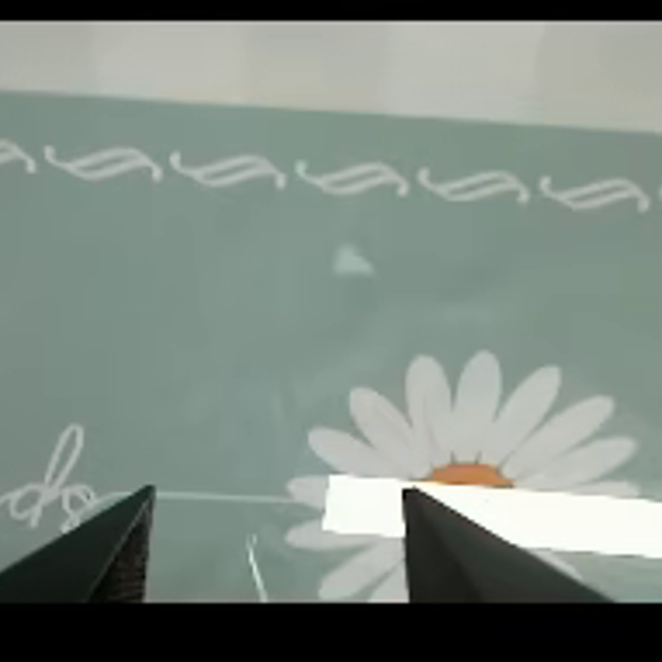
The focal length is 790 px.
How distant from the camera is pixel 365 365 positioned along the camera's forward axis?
0.26m

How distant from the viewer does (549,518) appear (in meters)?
0.29

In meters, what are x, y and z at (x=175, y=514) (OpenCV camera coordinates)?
(-0.056, 0.066, 0.280)

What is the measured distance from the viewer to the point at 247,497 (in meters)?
0.28

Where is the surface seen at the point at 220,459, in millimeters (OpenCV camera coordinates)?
(-38, 44, 270)

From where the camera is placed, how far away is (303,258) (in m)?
0.24

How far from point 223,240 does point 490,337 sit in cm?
9.1

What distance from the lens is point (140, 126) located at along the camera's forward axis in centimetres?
21.9

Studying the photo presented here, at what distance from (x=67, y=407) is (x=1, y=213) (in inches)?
2.69

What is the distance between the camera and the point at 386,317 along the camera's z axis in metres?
0.25

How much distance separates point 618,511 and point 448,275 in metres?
0.11

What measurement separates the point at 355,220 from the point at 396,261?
0.02 metres

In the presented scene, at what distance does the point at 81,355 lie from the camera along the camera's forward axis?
0.816 ft

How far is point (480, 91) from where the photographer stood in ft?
0.74

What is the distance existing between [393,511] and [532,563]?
0.444 ft

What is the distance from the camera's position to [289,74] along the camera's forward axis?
0.22 metres

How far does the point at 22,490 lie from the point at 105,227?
0.345 feet

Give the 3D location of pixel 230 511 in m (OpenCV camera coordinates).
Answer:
(-0.036, 0.065, 0.281)
